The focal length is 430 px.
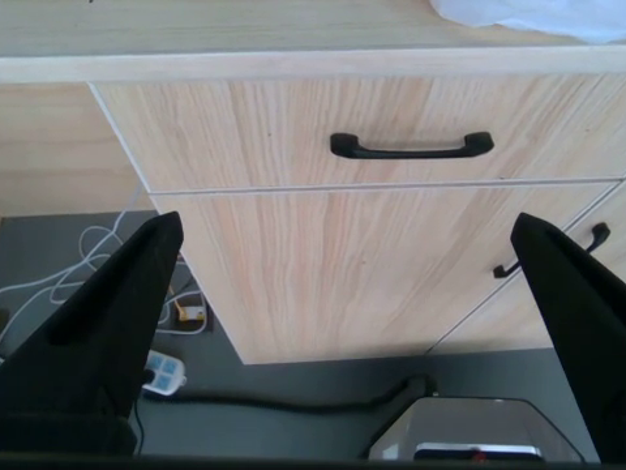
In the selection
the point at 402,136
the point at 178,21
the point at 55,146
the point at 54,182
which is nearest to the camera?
the point at 178,21

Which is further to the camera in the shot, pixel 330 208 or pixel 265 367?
pixel 265 367

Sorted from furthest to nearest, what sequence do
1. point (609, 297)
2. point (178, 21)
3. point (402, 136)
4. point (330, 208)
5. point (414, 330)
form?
point (414, 330)
point (330, 208)
point (402, 136)
point (178, 21)
point (609, 297)

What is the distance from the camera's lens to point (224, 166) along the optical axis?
1.157 feet

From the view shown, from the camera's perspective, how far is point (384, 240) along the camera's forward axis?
49.3cm

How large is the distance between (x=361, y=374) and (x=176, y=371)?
1.417ft

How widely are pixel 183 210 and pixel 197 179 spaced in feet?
0.170

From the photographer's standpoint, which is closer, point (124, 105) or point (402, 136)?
point (124, 105)

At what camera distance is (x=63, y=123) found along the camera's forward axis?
0.897 meters

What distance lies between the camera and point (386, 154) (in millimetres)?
330

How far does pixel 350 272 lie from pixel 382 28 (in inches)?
13.43

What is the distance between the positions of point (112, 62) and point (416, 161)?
0.768 ft

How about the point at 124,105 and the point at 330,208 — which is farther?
the point at 330,208

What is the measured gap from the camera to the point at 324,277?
22.40 inches

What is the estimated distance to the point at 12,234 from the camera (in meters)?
1.137

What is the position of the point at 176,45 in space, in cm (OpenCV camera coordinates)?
(-8.0, -11.2, 25.8)

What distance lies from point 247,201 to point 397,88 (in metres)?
0.173

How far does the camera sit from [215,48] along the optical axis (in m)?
0.258

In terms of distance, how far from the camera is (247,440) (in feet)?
3.161

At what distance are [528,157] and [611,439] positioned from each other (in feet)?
1.077

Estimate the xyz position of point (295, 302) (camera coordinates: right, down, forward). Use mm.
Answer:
(-26, 99, 641)

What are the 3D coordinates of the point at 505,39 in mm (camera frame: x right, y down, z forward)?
(119, -120, 269)

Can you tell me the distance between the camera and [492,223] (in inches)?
18.71
